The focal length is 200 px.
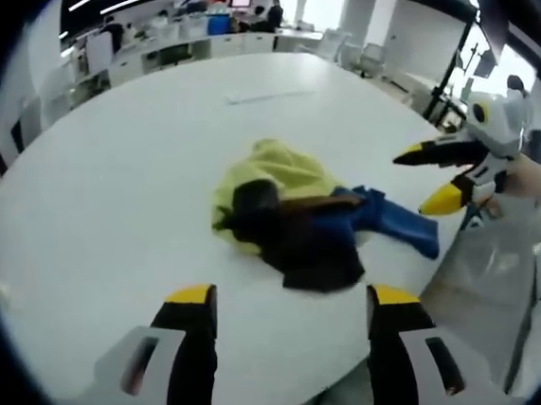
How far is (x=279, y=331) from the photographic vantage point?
0.189 meters

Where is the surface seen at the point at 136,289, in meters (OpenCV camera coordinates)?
(-0.175, 0.109, 0.198)

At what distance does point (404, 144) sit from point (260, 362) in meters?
0.577

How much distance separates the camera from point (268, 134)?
0.398 m

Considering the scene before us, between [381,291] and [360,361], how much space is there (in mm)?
166

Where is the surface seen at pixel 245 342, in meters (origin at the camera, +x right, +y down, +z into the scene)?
(-0.031, 0.151, 0.179)

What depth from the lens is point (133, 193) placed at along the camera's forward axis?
0.939 ft

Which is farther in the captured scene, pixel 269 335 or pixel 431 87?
pixel 431 87

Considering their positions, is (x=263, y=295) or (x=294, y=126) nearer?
(x=263, y=295)

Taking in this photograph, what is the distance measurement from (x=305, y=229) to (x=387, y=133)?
43.2cm

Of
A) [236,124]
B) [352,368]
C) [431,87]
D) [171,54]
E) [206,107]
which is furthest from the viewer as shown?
[171,54]

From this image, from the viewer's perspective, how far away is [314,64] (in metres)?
0.836

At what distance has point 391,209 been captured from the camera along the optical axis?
30.0 centimetres

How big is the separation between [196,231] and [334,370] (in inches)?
9.70

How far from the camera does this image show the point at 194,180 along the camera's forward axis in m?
0.312

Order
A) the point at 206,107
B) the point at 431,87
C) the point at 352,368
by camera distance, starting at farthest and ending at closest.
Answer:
1. the point at 431,87
2. the point at 206,107
3. the point at 352,368

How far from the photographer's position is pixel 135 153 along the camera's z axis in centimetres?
34.6

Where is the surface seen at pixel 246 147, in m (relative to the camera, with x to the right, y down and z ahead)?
(-0.046, -0.104, 0.369)

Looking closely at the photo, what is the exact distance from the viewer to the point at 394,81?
3.626m

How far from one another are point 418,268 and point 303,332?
202 mm

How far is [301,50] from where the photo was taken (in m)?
1.788

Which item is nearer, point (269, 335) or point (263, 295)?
point (269, 335)

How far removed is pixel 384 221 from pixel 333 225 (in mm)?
122
